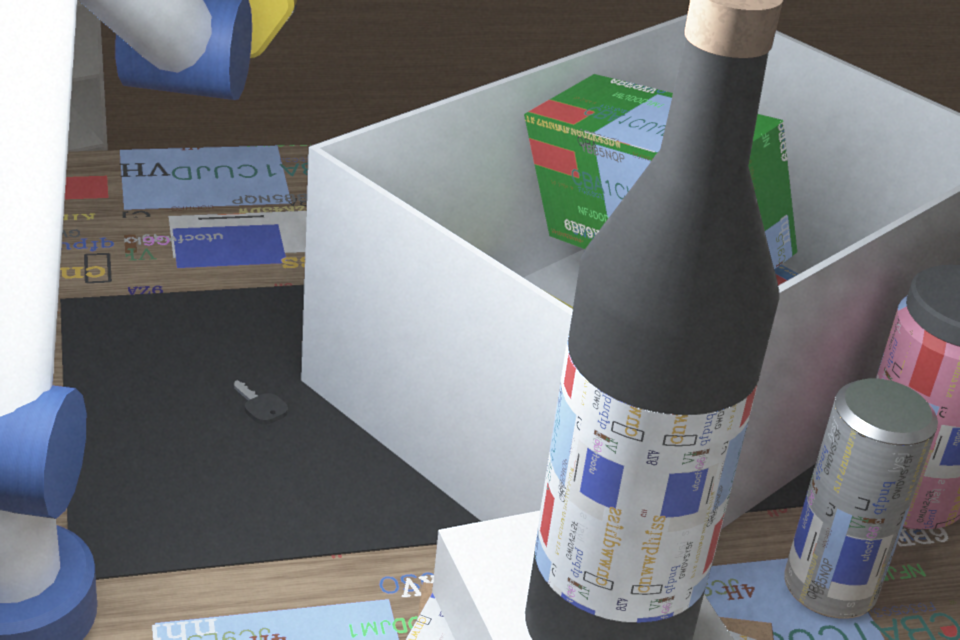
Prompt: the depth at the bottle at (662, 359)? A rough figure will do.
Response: Around 539 mm.

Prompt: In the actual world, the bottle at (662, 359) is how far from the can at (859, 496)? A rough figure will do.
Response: Around 281 mm.

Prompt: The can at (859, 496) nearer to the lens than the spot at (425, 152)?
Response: Yep.

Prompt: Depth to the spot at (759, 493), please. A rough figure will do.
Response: Around 893 mm.

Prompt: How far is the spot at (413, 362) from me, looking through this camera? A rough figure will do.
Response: Around 857 mm.

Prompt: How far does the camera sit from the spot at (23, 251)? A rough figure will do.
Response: Around 664 mm.

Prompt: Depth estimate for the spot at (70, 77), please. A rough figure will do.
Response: Around 669 mm.

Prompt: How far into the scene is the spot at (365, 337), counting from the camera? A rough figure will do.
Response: Around 884 mm.

